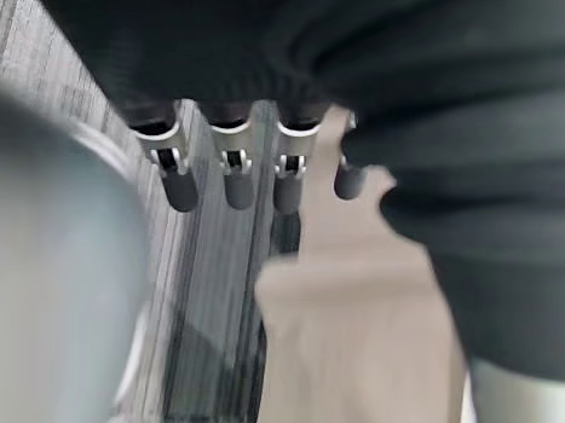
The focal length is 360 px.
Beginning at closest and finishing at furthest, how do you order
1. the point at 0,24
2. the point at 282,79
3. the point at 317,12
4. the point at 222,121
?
the point at 317,12 < the point at 282,79 < the point at 222,121 < the point at 0,24

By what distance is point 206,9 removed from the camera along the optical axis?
65mm

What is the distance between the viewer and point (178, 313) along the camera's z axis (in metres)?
0.57

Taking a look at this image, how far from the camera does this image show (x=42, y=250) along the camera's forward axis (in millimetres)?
150

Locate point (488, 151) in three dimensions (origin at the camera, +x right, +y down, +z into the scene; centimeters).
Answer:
(2.9, -0.9, 5.6)

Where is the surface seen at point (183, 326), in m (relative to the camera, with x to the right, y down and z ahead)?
(-0.160, 0.186, 0.571)

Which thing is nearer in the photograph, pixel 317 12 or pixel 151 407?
pixel 317 12

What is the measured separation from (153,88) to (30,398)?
0.442ft

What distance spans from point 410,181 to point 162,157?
0.09 meters

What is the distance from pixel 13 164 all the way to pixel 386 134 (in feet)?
0.52

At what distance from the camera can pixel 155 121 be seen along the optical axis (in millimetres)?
116

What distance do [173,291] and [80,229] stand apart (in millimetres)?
431

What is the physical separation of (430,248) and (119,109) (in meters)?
0.09

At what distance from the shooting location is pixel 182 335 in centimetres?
56.9

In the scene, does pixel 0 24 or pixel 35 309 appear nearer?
pixel 35 309

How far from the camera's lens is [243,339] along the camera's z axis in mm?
613

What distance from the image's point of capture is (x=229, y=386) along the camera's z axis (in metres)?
0.59

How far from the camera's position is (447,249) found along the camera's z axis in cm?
6.8

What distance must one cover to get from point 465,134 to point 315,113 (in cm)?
7.8

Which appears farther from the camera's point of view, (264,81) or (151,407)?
(151,407)

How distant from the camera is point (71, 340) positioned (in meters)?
0.15

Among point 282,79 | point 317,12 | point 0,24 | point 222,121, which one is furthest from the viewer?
point 0,24

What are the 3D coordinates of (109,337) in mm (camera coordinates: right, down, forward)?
(-87, 64, 176)
